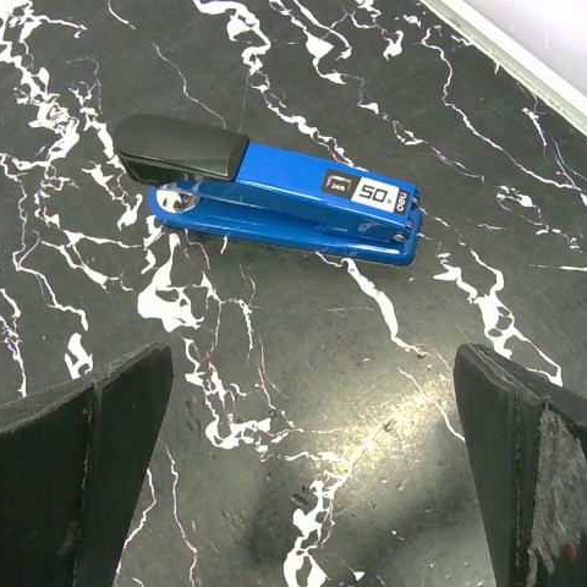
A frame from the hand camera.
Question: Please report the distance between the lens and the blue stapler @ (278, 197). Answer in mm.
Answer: Looks like 221 millimetres.

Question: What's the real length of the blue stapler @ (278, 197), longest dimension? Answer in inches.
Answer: Probably 5.8 inches.

